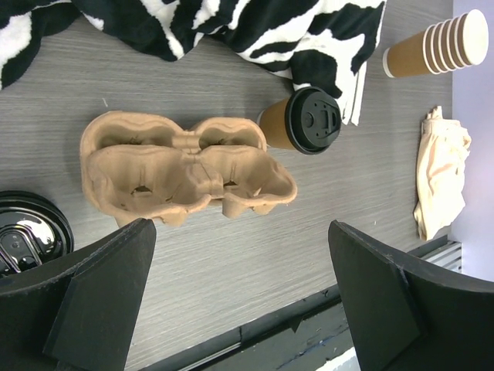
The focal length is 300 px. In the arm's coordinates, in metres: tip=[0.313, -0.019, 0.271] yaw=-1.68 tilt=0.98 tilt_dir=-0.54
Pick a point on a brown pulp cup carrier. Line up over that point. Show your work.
Brown pulp cup carrier: at (148, 168)
Going straight down, the gripper lands at: (164, 206)
Error right in the picture ≈ 0.006 m (measured in the arm's xy plane; from this camera angle, the point appears left of the landing spot)
Error up in the picture ≈ 0.035 m
Picture right, in the arm's axes = (cos(yaw), sin(yaw)) = (cos(-1.68), sin(-1.68)) = (-0.109, -0.994)
Picture up, in the arm's axes = (-sin(yaw), cos(yaw)) = (0.994, -0.109)
Move = error right × picture right + error up × picture up = 0.006 × (-0.109, -0.994) + 0.035 × (0.994, -0.109) = (0.034, -0.010) m
Target = tip + move = (0.313, -0.019) + (0.034, -0.010) = (0.347, -0.029) m
Distance to move = √(0.034² + (-0.010)²) = 0.035 m
Lined up before moving (within 0.02 m)? 0.035 ≥ 0.02, so no
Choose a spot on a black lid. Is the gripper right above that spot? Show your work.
Black lid: at (312, 116)
Going straight down, the gripper lands at: (164, 206)
Error right in the picture ≈ 0.202 m
Error up in the picture ≈ 0.104 m
Picture right, in the arm's axes = (cos(yaw), sin(yaw)) = (cos(-1.68), sin(-1.68)) = (-0.109, -0.994)
Picture up, in the arm's axes = (-sin(yaw), cos(yaw)) = (0.994, -0.109)
Move = error right × picture right + error up × picture up = 0.202 × (-0.109, -0.994) + 0.104 × (0.994, -0.109) = (0.081, -0.212) m
Target = tip + move = (0.313, -0.019) + (0.081, -0.212) = (0.394, -0.231) m
Distance to move = √(0.081² + (-0.212)²) = 0.227 m
Lined up (within 0.02 m)? 0.227 ≥ 0.02, so no
